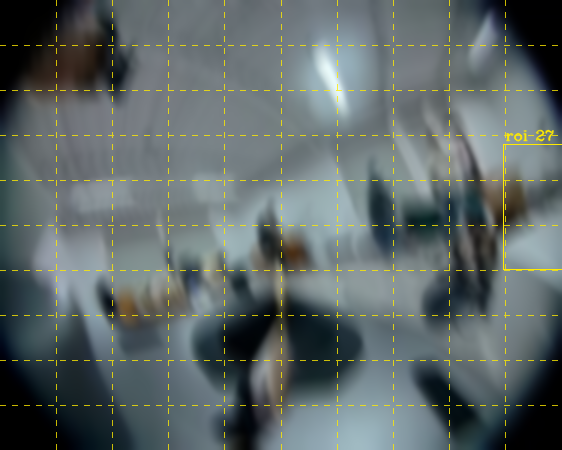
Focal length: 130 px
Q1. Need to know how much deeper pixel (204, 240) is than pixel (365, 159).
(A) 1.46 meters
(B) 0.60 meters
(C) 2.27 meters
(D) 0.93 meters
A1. A

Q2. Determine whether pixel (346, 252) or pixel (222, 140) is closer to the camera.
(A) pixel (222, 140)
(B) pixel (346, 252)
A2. A

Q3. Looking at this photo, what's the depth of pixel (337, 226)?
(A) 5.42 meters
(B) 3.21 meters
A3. B

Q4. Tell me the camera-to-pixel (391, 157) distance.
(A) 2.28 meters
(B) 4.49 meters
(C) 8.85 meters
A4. A

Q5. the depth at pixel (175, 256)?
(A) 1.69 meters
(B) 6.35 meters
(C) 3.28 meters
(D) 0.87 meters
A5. C

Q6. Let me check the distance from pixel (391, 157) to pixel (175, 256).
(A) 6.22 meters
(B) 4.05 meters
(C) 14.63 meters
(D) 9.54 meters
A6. A

